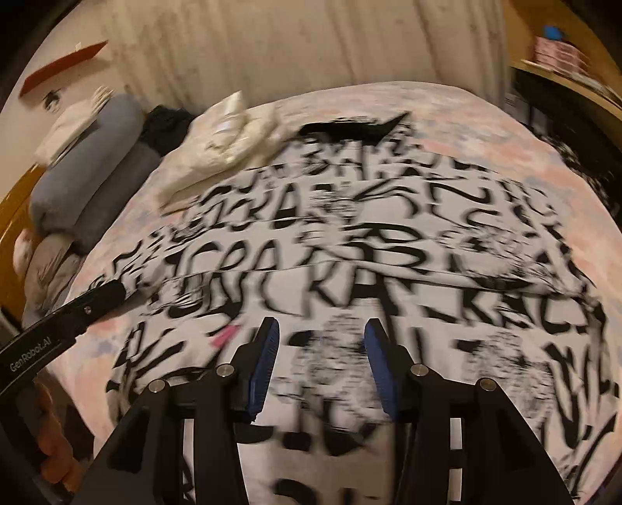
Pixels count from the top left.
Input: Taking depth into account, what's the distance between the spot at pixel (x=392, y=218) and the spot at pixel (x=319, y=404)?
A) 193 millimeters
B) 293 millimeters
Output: B
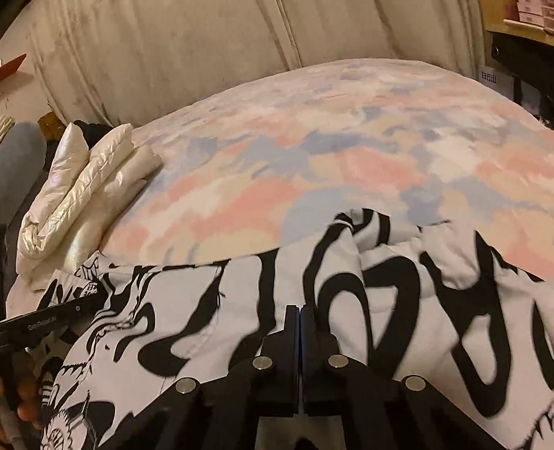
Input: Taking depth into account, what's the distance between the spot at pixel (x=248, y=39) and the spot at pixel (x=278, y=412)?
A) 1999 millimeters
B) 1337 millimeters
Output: B
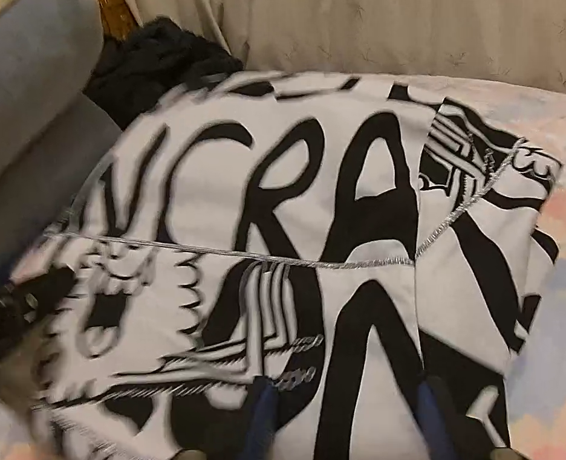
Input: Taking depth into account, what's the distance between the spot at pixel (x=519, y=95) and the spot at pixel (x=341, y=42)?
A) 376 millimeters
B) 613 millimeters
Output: B
